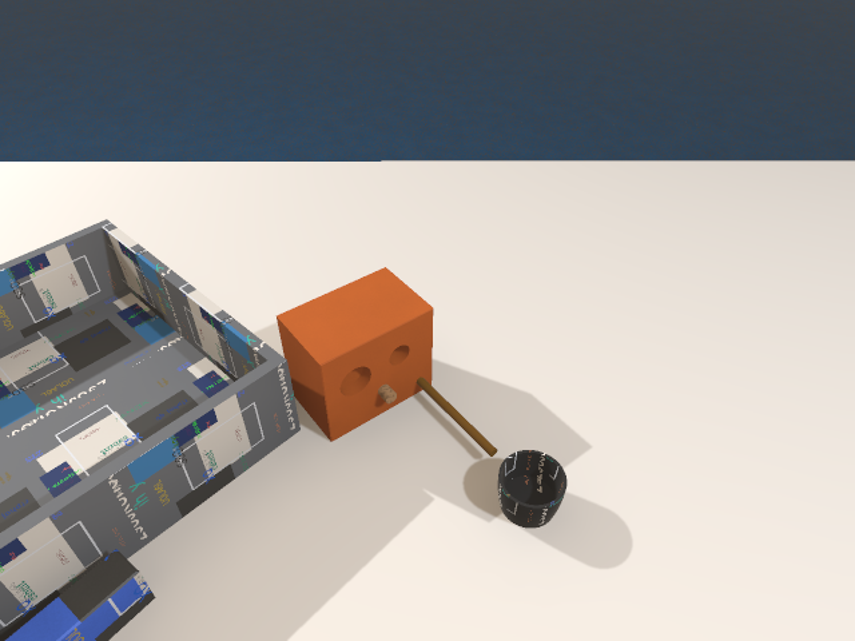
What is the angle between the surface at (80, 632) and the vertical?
1°

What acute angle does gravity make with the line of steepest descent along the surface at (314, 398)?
0°

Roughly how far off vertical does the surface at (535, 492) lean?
90°

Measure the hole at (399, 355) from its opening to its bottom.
0.3 inches

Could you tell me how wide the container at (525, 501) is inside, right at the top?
1.1 inches

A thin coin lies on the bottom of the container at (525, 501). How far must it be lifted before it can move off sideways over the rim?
0.7 inches

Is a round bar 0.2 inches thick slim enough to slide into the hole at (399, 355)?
yes

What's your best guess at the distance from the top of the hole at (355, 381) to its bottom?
0.3 inches

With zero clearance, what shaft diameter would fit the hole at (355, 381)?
0.7 inches

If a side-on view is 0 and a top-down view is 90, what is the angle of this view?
42°

